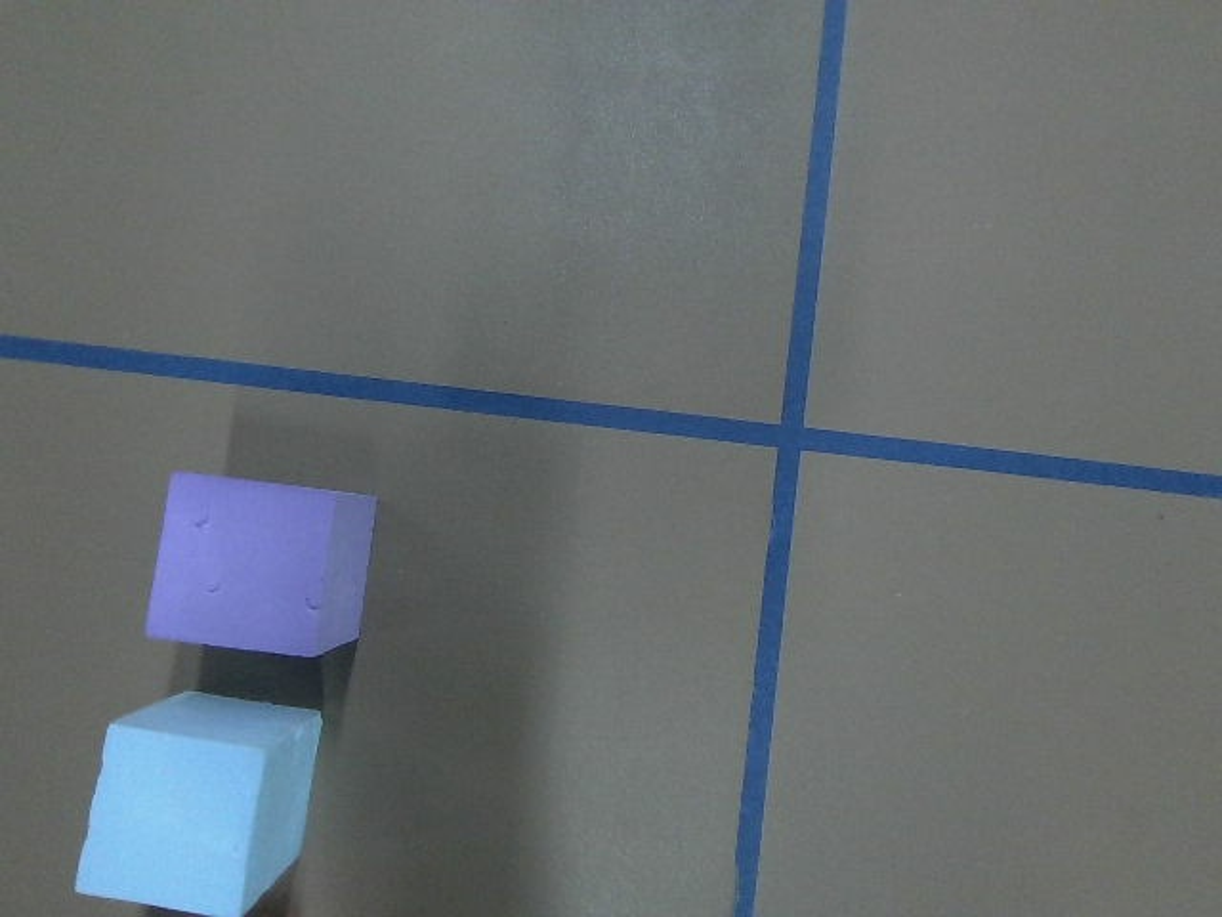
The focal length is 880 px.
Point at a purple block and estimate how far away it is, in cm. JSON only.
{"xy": [260, 562], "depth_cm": 31.7}
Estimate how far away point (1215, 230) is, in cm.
39.2
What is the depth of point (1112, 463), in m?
0.384
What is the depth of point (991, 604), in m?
0.379
